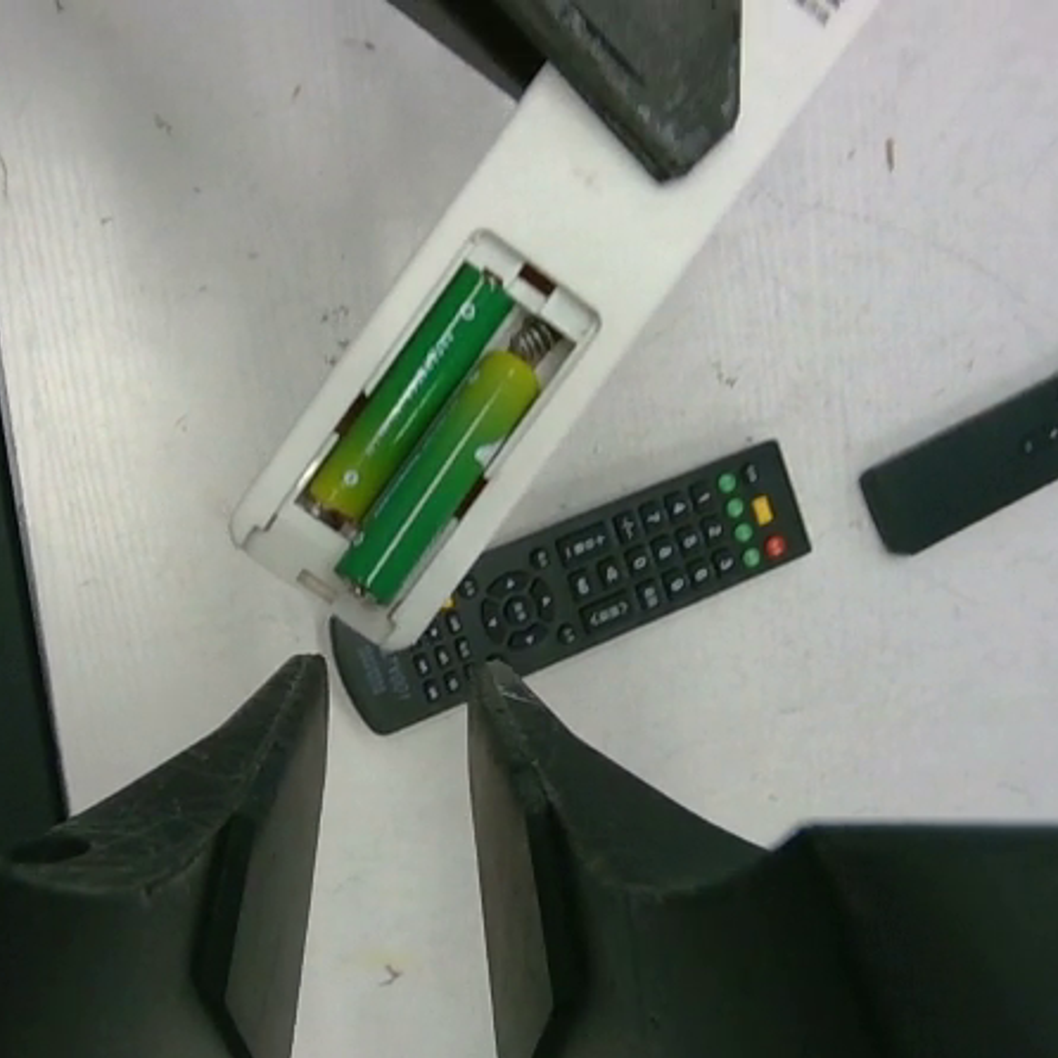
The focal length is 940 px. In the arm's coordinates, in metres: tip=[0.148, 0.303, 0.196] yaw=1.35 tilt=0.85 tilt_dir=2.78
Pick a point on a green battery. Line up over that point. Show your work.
Green battery: at (473, 307)
Where the gripper would land: (316, 603)
Error right in the image: about 0.010 m
Error up in the image: about 0.058 m
Image right, in the arm's axes = (cos(yaw), sin(yaw)) = (cos(1.35), sin(1.35)) = (0.219, 0.976)
Image up, in the arm's axes = (-sin(yaw), cos(yaw)) = (-0.976, 0.219)
Move = error right * image right + error up * image up = 0.010 * (0.219, 0.976) + 0.058 * (-0.976, 0.219) = (-0.054, 0.022) m
New position = tip + move = (0.148, 0.303) + (-0.054, 0.022) = (0.094, 0.325) m
Length of the move = sqrt((-0.054)^2 + 0.022^2) = 0.058 m
Lined up before the move (within 0.02 m)? 0.058 >= 0.02, so no
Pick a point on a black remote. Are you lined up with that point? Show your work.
Black remote: at (551, 594)
Where the gripper would land: (316, 603)
Error right in the image: about 0.081 m
Error up in the image: about 0.004 m
Image right, in the arm's axes = (cos(yaw), sin(yaw)) = (cos(1.35), sin(1.35)) = (0.219, 0.976)
Image up, in the arm's axes = (-sin(yaw), cos(yaw)) = (-0.976, 0.219)
Move = error right * image right + error up * image up = 0.081 * (0.219, 0.976) + 0.004 * (-0.976, 0.219) = (0.014, 0.080) m
New position = tip + move = (0.148, 0.303) + (0.014, 0.080) = (0.162, 0.383) m
Length of the move = sqrt(0.014^2 + 0.080^2) = 0.081 m
Lined up (within 0.02 m)? 0.081 >= 0.02, so no
